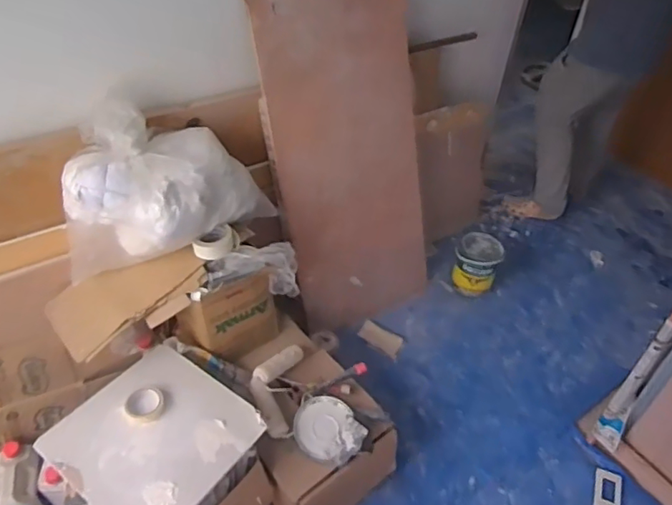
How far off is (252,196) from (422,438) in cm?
94.4

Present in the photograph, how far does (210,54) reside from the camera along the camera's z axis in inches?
63.96

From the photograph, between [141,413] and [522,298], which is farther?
[522,298]

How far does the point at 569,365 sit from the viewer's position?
2.081m

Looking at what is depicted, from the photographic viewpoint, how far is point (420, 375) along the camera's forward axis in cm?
198.4

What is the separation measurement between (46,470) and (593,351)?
6.094 feet

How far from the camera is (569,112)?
241.4cm

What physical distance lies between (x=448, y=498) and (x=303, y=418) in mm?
521

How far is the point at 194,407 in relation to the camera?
1.422 metres

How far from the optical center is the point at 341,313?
6.838 ft

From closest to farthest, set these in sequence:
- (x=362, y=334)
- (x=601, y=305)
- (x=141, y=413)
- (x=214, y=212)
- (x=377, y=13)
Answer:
(x=141, y=413)
(x=214, y=212)
(x=377, y=13)
(x=362, y=334)
(x=601, y=305)

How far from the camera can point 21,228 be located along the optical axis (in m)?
1.661

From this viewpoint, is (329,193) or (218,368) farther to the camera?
(329,193)

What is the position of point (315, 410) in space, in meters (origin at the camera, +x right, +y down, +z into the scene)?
(-0.057, 0.440, 1.560)

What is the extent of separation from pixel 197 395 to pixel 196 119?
844 millimetres

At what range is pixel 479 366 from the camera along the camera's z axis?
2.037 meters

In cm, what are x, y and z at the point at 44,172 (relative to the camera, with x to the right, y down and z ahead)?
(-84.3, -23.1, 157.7)

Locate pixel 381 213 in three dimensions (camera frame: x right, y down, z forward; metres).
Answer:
(0.172, -0.148, 2.140)

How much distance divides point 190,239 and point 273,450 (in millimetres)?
627

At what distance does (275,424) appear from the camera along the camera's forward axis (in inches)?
61.33

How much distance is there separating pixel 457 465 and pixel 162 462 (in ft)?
2.980

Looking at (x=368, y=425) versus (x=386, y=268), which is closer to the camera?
(x=368, y=425)

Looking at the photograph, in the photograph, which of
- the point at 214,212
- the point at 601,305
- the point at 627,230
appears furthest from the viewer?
the point at 627,230
